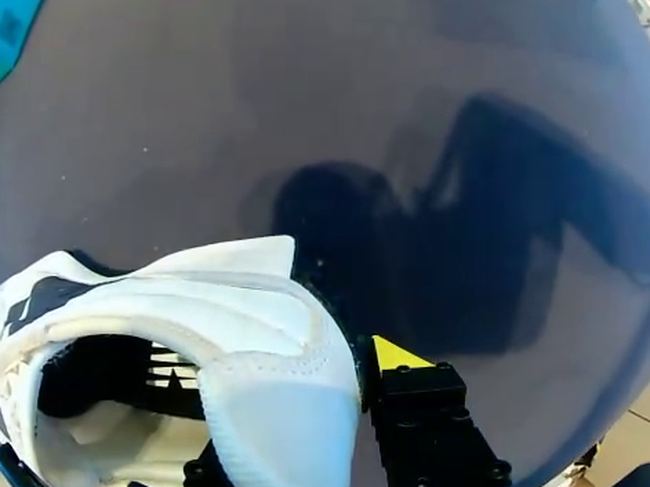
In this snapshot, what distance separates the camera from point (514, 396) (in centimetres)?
17.2

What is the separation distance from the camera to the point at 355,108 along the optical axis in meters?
0.15

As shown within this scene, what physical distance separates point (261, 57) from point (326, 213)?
4.10 inches

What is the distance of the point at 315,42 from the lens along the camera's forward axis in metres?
0.15

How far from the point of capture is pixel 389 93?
6.02 inches

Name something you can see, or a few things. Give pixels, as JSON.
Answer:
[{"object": "shoe", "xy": [166, 333]}]

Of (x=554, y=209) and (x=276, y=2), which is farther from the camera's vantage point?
(x=554, y=209)

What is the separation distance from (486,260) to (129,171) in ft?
0.75

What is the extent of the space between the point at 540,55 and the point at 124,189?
332 mm

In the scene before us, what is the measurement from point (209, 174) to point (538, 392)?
0.975 feet

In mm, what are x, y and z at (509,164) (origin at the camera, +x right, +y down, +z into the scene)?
(123, -52, 160)

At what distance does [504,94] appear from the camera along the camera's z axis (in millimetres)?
158

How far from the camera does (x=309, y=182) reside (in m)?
0.15

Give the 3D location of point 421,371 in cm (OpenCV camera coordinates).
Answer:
(3.1, 4.3, 8.6)

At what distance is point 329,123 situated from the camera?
15.2 cm

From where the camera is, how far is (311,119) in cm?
15.1
